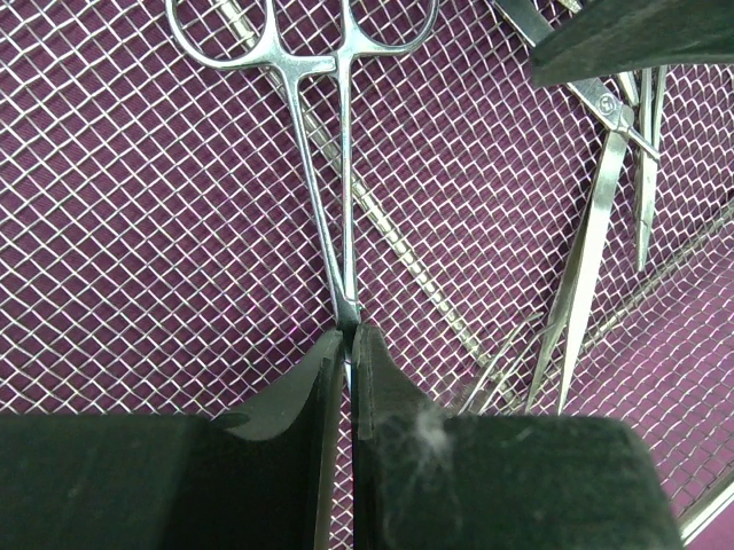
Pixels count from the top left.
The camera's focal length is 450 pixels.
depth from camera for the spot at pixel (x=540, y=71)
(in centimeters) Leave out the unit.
9.9
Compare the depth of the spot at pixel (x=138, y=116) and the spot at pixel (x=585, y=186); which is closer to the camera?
spot at pixel (x=138, y=116)
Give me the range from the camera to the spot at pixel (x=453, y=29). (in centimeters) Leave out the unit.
14.1
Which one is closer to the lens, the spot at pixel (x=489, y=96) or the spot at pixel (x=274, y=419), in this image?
spot at pixel (x=274, y=419)
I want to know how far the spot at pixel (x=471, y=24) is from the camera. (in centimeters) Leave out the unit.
14.1
